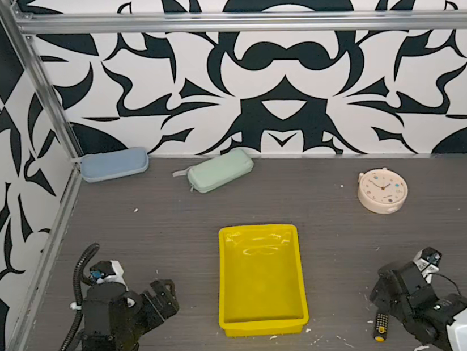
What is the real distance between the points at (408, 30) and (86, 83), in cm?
80.1
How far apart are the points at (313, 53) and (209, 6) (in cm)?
26.4
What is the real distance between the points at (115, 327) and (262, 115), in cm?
72.1
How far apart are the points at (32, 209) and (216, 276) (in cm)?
47.7
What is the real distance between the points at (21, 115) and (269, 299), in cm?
71.8
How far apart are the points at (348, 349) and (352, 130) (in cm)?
60.7
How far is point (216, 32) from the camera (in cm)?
100.0
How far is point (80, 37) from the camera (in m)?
1.003
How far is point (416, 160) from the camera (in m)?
1.266
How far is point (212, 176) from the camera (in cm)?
116.8
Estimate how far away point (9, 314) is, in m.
0.952
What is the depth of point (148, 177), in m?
1.190
